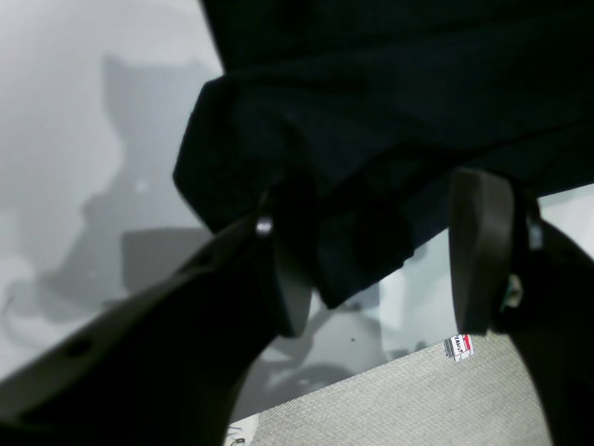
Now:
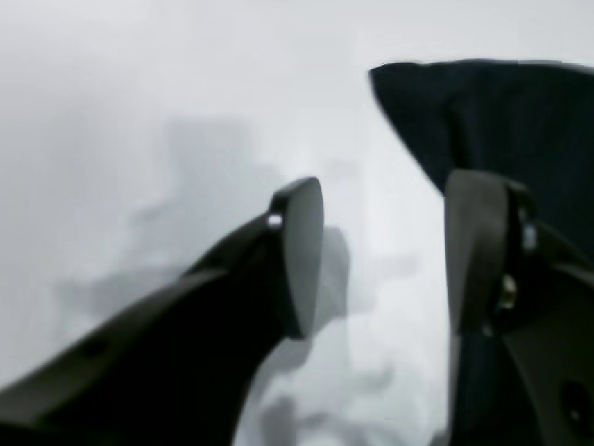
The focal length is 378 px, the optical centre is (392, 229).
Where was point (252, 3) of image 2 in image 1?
out of view
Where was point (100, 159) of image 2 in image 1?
out of view
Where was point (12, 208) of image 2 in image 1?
out of view
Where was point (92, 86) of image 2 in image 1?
out of view
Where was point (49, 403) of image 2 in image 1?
on the gripper
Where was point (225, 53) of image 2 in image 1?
out of view
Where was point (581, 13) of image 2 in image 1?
out of view
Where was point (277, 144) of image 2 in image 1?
out of view
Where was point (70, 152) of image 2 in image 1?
out of view
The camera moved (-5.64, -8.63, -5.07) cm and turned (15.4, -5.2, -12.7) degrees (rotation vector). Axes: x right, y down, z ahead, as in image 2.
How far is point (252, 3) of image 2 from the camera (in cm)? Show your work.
Same point in image 1: out of view, so can't triangulate
Depth: about 22.9 cm
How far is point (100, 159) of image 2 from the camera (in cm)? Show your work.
Same point in image 1: out of view, so can't triangulate
Depth: about 20.1 cm
